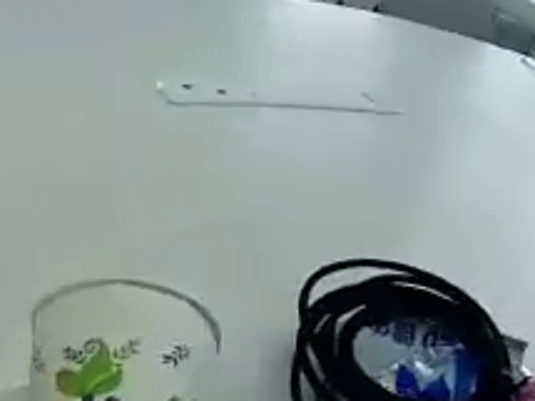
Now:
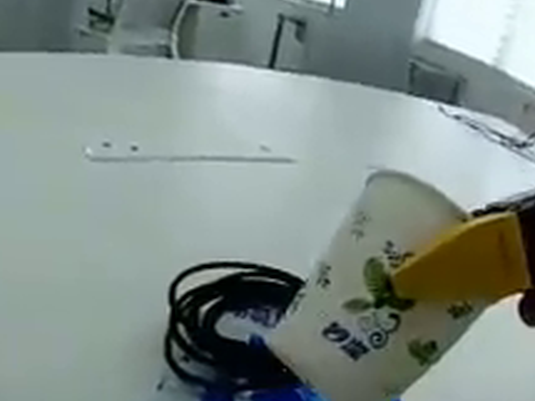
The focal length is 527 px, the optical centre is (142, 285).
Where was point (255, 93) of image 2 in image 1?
[344, 33]
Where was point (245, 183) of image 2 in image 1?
[352, 140]
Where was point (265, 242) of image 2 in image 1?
[387, 221]
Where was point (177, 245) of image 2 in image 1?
[279, 214]
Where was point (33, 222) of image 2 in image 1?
[100, 188]
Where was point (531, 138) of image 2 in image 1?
out of view
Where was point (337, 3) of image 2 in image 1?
out of view
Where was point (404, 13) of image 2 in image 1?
out of view
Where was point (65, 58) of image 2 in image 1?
out of view
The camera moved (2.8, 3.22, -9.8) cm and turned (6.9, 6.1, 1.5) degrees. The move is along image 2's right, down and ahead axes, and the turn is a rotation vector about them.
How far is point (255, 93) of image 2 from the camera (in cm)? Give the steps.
In image 1: (344, 33)
Lens distortion: too large to triangulate
Estimated depth: about 99.3 cm
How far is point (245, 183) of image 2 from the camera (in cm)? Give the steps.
In image 1: (352, 140)
Lens distortion: too large to triangulate
Estimated depth: about 58.1 cm
